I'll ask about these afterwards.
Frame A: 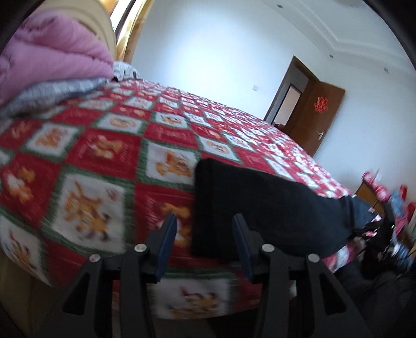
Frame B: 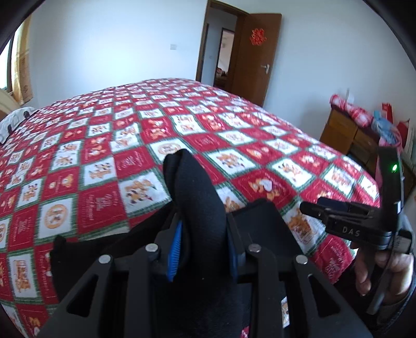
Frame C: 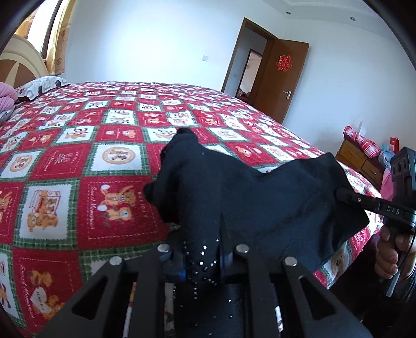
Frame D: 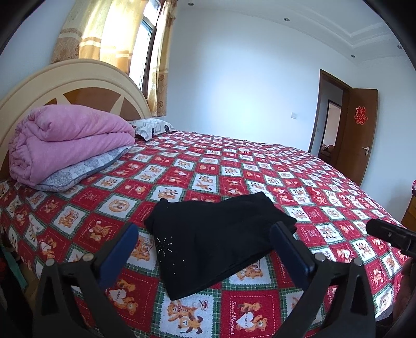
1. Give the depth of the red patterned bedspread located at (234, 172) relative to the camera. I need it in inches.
25.1
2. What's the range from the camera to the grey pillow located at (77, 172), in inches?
14.4
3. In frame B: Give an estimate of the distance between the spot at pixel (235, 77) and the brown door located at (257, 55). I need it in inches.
26.9
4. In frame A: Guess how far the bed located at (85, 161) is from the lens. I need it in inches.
5.9
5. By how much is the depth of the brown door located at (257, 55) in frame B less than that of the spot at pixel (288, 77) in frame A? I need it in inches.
60.9
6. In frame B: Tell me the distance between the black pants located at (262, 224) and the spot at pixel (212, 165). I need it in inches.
6.4
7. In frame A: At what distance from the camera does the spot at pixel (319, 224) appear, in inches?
8.4
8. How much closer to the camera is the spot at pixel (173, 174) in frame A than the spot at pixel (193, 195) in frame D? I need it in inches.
8.8
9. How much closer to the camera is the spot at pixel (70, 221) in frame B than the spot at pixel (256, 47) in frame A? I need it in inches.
63.9
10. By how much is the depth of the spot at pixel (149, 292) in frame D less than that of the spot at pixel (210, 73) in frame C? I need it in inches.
77.1
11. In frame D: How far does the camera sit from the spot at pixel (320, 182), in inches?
26.0
